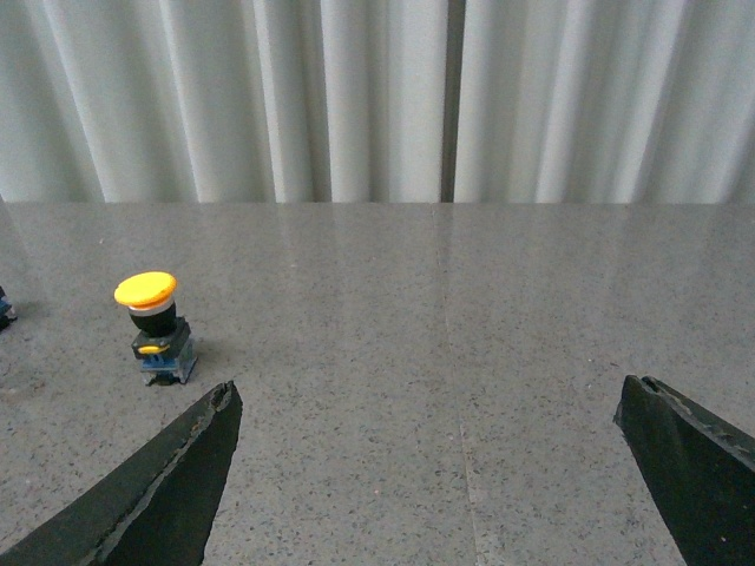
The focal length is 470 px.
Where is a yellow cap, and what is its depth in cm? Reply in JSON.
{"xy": [148, 289], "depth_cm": 31.7}
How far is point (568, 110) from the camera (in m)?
0.61
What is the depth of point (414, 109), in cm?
62.6
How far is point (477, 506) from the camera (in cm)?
25.6
